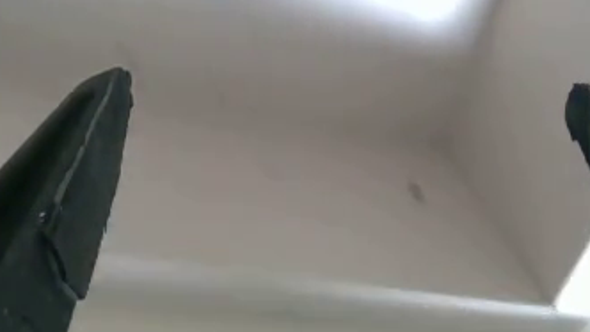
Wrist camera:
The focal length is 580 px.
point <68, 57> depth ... 30 cm.
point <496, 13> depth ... 30 cm.
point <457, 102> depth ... 33 cm.
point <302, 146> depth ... 31 cm.
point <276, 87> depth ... 32 cm.
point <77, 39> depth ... 30 cm.
